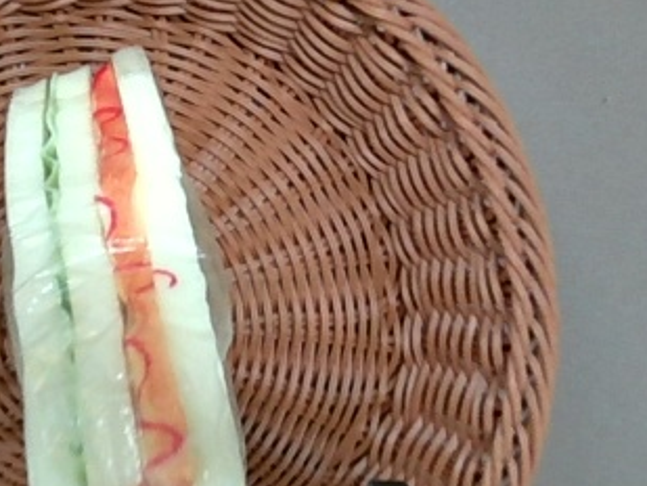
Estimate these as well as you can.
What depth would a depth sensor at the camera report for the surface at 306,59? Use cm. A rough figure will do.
28 centimeters
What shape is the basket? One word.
Round
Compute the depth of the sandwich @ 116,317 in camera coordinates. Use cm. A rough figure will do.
20 centimeters
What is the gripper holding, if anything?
No gripper can be clearly seen holding anything.
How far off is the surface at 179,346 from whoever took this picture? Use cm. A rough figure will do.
19 centimeters
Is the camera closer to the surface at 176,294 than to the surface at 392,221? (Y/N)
Y
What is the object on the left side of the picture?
It is a sandwich in clear plastic wrapping.
